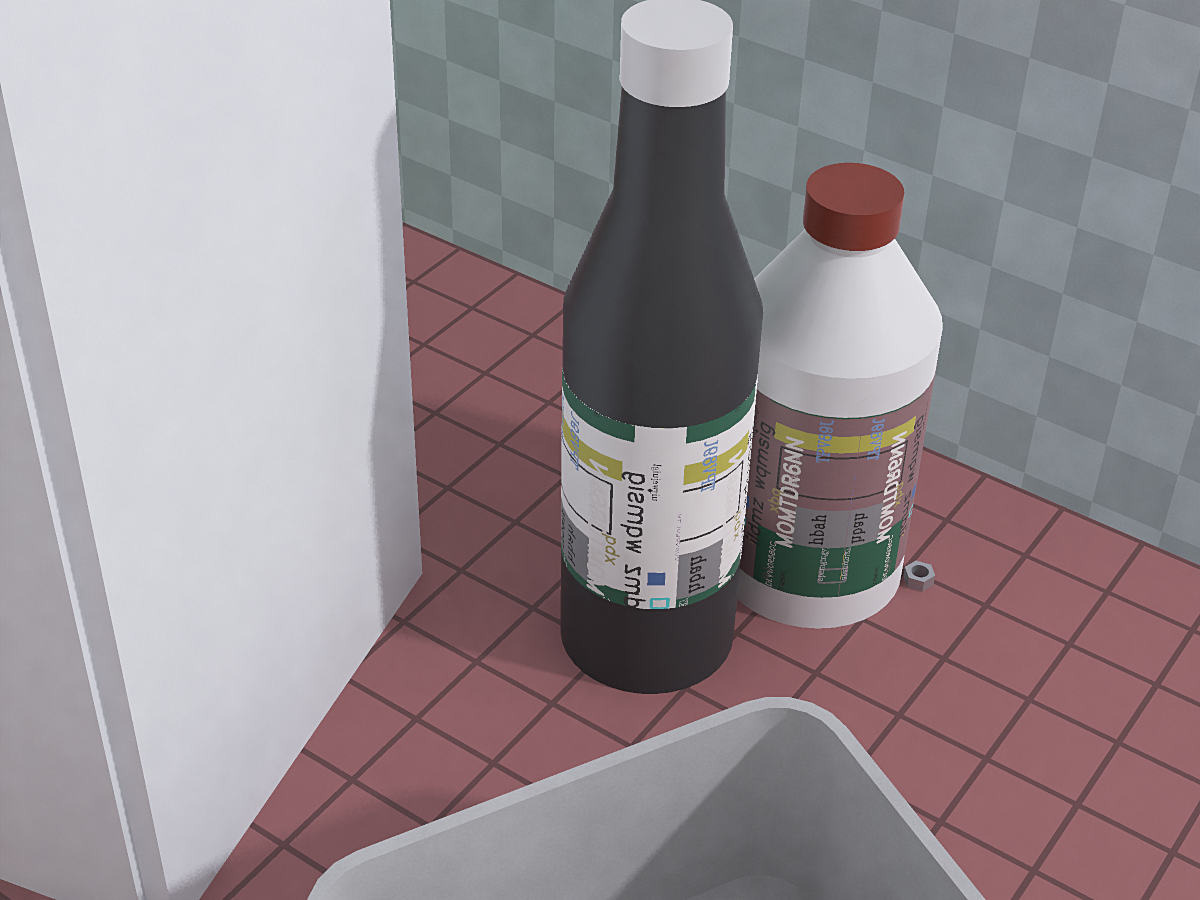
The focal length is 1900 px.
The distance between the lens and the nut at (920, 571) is 0.680m.
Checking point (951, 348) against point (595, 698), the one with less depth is point (595, 698).
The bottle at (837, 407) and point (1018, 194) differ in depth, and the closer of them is the bottle at (837, 407).
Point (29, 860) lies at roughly 0.559m from the camera.
